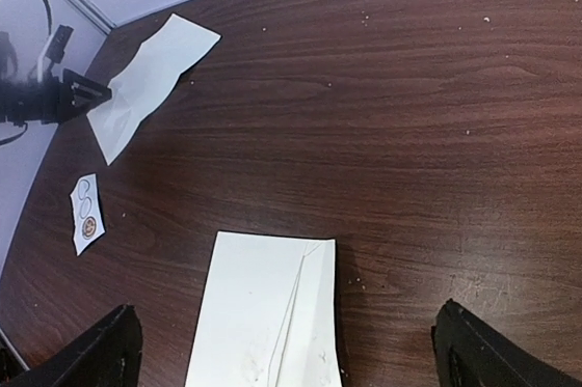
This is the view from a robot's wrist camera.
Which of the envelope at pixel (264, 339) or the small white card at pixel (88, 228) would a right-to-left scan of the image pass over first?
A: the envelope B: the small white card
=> A
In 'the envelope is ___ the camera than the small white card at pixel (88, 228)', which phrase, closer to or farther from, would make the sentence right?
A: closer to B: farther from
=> A
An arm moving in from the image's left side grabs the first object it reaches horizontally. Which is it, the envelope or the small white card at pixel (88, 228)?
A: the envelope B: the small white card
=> B
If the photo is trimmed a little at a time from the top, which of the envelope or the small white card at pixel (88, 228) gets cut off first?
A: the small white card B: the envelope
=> A
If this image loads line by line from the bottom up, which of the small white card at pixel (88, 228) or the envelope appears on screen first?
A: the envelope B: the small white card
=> A
